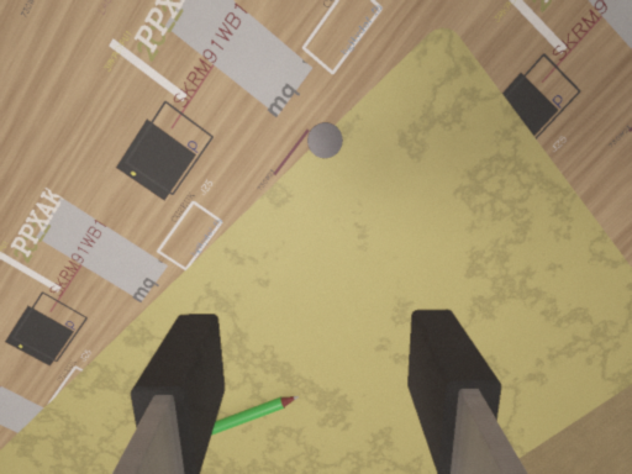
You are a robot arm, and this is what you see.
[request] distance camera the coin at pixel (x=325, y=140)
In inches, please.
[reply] It's roughly 11.3 inches from the lens.
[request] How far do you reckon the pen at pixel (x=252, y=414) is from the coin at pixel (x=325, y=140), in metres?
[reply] The distance is about 0.233 metres.
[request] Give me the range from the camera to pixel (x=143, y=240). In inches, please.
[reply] Roughly 12.2 inches from the viewpoint.
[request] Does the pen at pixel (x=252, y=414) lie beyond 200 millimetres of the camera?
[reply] Yep
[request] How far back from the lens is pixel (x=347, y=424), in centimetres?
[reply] Depth: 37.4 centimetres.
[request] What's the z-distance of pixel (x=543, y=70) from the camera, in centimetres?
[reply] 27.8 centimetres.
